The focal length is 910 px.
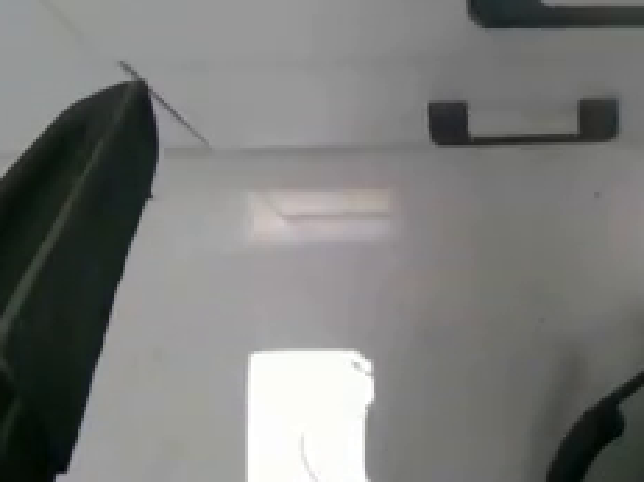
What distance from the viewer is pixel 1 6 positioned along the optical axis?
31.4 cm

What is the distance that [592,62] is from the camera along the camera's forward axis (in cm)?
39.4

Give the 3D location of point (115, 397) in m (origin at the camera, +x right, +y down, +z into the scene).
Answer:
(-0.136, 0.102, 0.633)

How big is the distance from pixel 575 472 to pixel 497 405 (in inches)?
3.47

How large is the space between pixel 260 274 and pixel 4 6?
0.338 m

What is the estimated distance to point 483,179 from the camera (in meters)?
0.619

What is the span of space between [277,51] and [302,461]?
1.078ft

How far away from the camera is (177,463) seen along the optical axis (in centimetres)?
62.1

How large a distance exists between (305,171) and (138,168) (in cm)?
50.3

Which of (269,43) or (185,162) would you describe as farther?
(185,162)

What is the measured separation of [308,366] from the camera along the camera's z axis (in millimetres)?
620

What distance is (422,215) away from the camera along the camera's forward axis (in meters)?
0.621

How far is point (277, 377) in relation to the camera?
622 mm

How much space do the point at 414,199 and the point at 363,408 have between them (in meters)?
0.144

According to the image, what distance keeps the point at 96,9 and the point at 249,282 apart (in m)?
0.332

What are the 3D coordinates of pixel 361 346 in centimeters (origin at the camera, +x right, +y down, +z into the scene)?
(2.7, 7.0, 62.0)

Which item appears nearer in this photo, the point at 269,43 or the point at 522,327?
the point at 269,43

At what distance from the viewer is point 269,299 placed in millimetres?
628

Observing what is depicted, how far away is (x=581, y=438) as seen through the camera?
537 mm

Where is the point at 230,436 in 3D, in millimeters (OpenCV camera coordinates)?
(-59, 127, 621)
